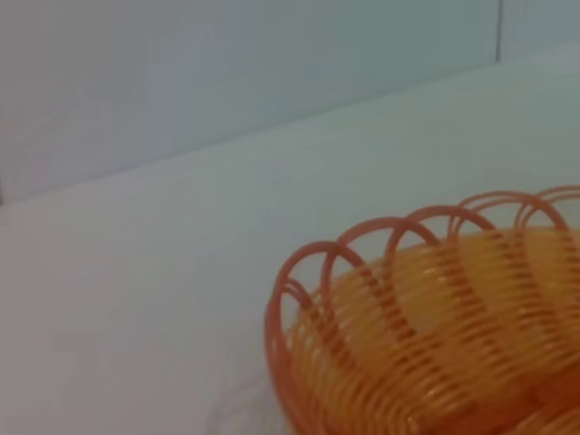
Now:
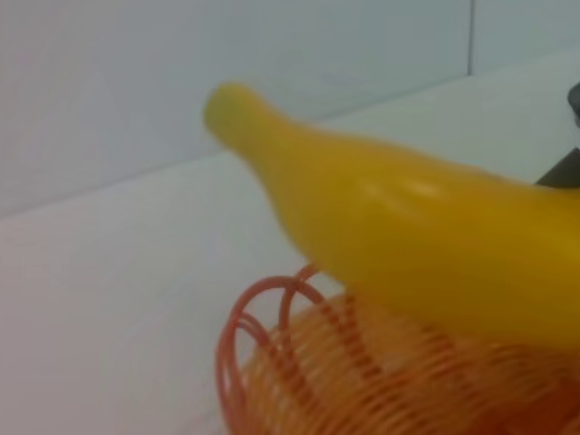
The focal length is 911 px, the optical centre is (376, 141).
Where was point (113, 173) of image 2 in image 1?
[151, 151]
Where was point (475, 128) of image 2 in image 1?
[503, 113]
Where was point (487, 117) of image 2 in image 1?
[515, 103]
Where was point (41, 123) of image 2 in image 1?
[84, 102]
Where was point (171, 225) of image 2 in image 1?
[208, 203]
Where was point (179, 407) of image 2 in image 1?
[221, 373]
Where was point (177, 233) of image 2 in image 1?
[214, 210]
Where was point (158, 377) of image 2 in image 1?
[200, 345]
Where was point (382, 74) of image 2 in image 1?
[412, 59]
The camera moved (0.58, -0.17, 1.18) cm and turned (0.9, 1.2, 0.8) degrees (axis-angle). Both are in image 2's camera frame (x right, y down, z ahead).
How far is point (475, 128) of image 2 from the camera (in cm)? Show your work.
In image 1: (503, 113)
Lens distortion: small
Corrected for the turn = (503, 113) rotated by (-0.9, -1.2, -0.8) degrees = (483, 126)
Shift in x = 483 - 475 = 8 px, too small to triangulate
Estimated depth ≈ 57.5 cm
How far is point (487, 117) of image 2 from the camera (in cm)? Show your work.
In image 1: (515, 103)
Lens distortion: small
Corrected for the turn = (515, 103) rotated by (-0.9, -1.2, -0.8) degrees = (495, 116)
Shift in x = 495 - 487 = 8 px, too small to triangulate
Estimated depth ≈ 59.4 cm
